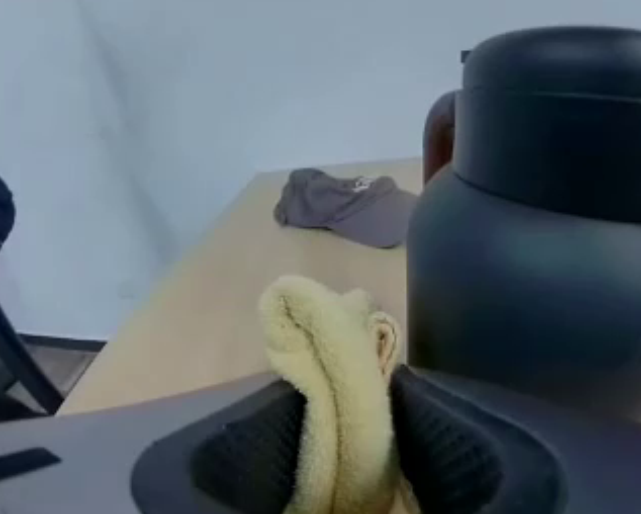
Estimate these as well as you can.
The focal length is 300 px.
Quick one: depth of the spot at (290,19)? Report lengths in centimeters. Leave out the unit.
Answer: 68.9
What's the depth to the bunched yellow cloth located at (332,409)? Report lengths in centimeters. Leave out the unit.
Answer: 9.4
If you measured from the camera, how much farther would the spot at (73,205) be than the spot at (492,306)? Report lengths in centimeters. Leave out the unit.
Answer: 95.8
Tell me if the spot at (356,106) is nearer to the camera than 42 centimetres.
Answer: Nope
which one closer to camera, the spot at (538,369) or the spot at (144,124)?
Answer: spot at (538,369)
How far is the spot at (350,369) from me, looking through this camera? Report lengths in centimeters. Leave out the unit.
Answer: 9.2
How long would a straight line from the spot at (538,369) to the spot at (73,205) be? Report lengths in centimeters. Leave out the unit.
Answer: 143.8
